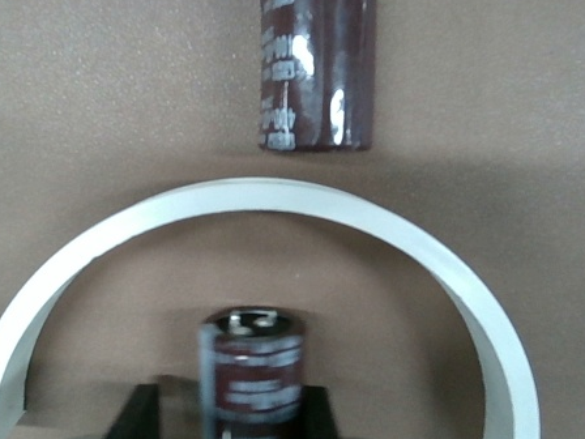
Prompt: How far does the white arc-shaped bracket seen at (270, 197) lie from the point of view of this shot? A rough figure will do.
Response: about 126 millimetres

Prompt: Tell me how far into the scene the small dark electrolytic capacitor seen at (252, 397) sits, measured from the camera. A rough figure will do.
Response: about 130 millimetres

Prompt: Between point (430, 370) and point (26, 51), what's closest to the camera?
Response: point (26, 51)

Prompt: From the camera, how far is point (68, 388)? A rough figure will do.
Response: about 157 millimetres

